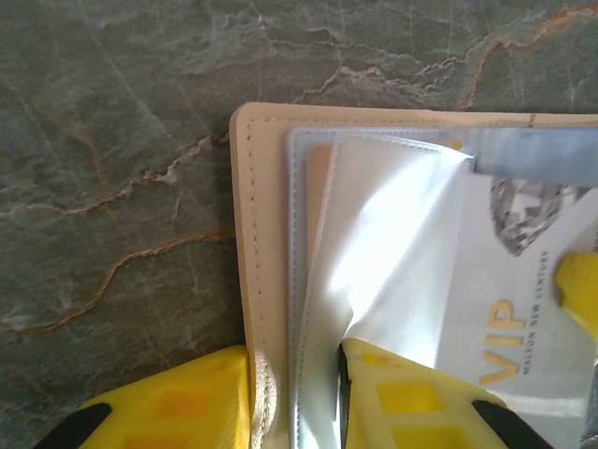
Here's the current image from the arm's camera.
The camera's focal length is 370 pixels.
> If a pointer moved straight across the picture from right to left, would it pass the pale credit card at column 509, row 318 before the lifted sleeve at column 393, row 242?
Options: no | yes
yes
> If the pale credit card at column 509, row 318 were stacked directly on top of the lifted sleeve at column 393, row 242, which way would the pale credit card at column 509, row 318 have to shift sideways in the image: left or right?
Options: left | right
left
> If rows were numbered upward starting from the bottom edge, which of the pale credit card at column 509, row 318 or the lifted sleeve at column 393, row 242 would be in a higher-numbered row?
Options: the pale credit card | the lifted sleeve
the lifted sleeve
